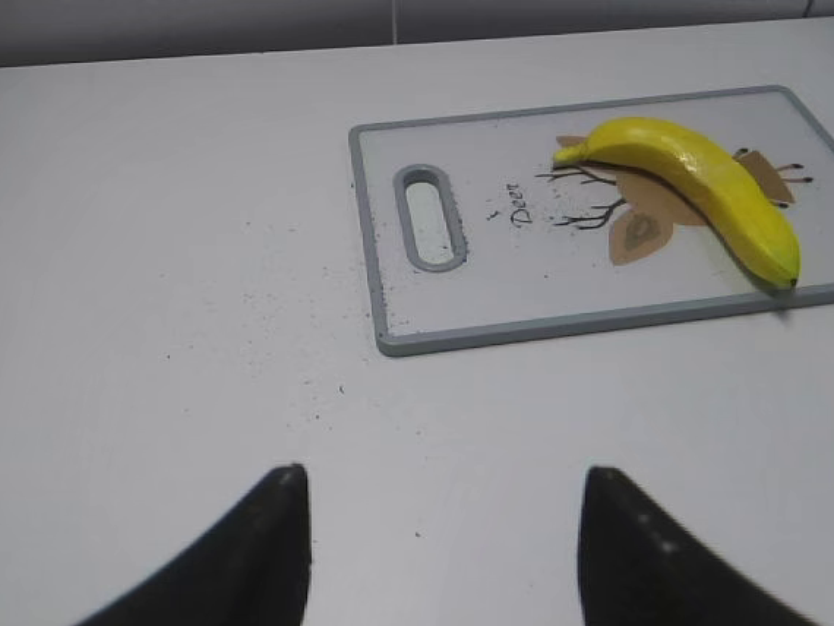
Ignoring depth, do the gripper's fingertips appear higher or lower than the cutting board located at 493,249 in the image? In the image, the gripper's fingertips appear lower than the cutting board located at 493,249.
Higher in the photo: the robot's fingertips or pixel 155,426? Pixel 155,426 is higher in the photo.
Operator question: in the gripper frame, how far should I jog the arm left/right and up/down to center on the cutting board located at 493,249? To line the gripper up with the cutting board located at 493,249 in its own frame, it should move 37 mm right and 44 mm down.
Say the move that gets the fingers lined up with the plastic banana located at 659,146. The move is 152 mm right and 17 mm up.
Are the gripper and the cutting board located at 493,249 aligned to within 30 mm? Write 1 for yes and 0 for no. 0
